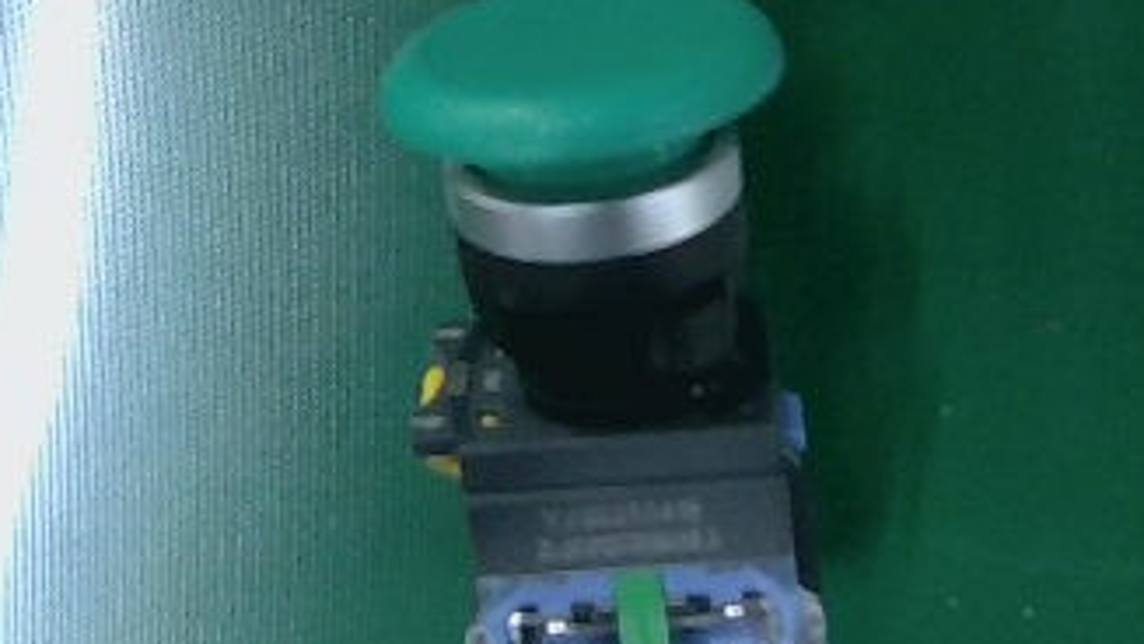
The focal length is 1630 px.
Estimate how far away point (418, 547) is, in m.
0.193
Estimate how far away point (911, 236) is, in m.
0.176
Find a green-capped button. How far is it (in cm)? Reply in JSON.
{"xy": [582, 85], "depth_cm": 14.8}
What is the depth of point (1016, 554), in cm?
18.7
